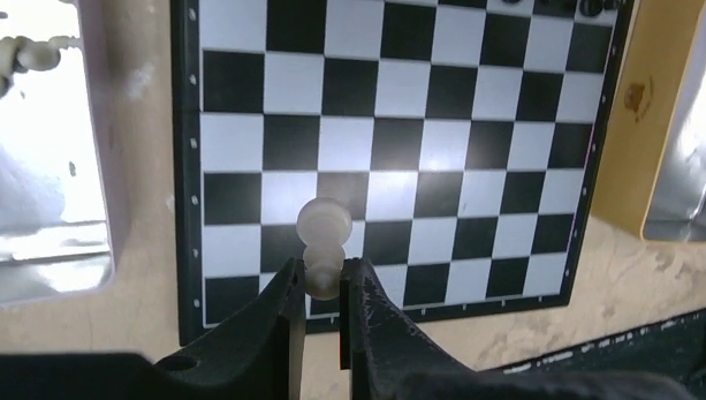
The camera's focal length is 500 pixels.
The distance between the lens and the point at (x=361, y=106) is 279 mm.
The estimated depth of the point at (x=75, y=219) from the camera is 270 mm.
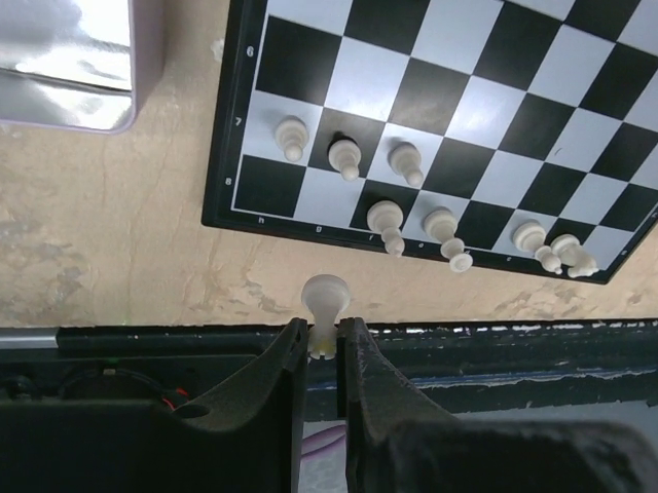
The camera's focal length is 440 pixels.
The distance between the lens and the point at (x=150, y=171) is 232 mm.
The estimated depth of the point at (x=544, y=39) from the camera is 195 mm.
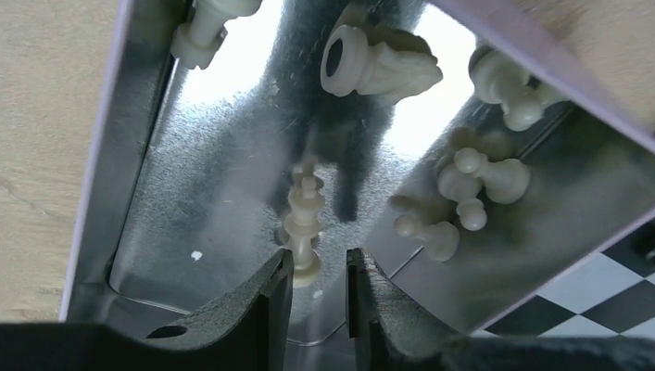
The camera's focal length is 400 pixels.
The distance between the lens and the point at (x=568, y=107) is 120 mm.
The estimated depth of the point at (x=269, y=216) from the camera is 158 mm.
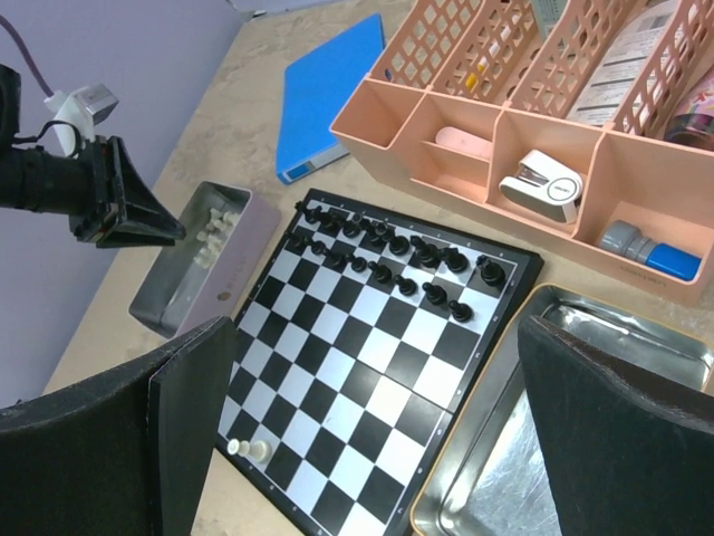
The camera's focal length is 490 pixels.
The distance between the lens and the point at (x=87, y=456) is 76 mm.
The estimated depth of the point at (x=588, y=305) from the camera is 339 mm.
